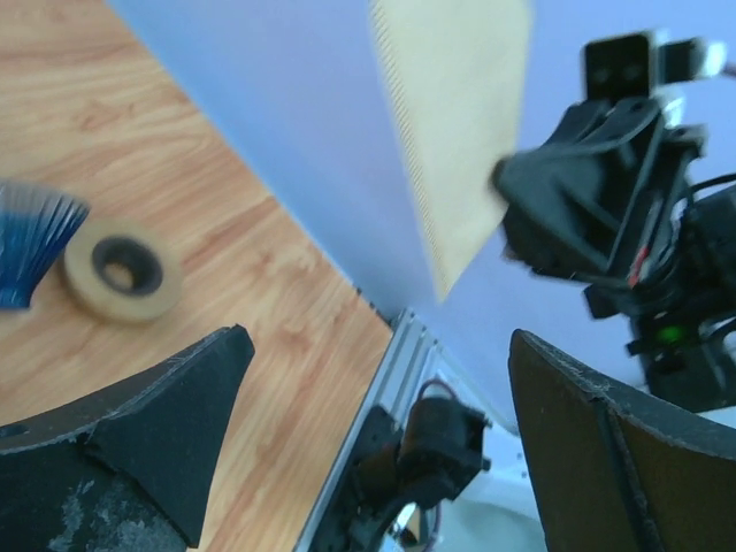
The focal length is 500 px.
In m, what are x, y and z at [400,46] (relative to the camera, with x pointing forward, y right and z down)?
(0.134, 0.009, -0.062)

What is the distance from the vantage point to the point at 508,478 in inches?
17.37

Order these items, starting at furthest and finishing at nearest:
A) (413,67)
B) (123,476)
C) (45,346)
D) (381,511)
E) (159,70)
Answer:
(159,70)
(381,511)
(45,346)
(413,67)
(123,476)

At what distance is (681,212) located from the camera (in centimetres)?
30.1

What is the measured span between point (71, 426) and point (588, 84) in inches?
12.85

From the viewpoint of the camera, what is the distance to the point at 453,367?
793 millimetres

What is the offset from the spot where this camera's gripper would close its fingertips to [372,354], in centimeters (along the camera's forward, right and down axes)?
(51.3, 0.4, 8.6)

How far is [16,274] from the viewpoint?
1.136 ft

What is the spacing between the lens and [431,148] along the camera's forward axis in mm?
162

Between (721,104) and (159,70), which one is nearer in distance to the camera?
(721,104)

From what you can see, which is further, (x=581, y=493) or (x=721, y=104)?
(x=721, y=104)

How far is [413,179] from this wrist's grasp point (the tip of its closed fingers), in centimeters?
5.3

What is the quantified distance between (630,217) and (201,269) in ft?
1.352

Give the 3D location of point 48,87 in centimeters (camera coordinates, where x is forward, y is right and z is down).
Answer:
(49.2, -31.4, -18.5)

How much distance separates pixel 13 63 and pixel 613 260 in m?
0.551

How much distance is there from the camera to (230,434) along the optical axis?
448mm

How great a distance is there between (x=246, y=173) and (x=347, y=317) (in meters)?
0.234

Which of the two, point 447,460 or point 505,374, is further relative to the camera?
point 505,374

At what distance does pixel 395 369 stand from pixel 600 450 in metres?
0.600

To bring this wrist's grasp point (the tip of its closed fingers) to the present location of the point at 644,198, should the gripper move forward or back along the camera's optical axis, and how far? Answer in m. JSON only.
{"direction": "forward", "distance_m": 0.096}

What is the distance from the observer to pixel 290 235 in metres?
0.662

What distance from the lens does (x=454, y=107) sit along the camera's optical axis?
166 millimetres

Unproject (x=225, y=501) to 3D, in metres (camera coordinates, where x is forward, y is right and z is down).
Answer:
(0.412, -0.118, 0.188)

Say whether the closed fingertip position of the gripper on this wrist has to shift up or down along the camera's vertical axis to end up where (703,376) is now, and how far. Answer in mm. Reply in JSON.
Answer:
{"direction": "down", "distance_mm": 46}

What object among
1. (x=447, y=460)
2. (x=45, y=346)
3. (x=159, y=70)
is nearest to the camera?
(x=45, y=346)

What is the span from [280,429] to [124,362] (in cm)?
16.0

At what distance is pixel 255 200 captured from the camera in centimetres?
64.5
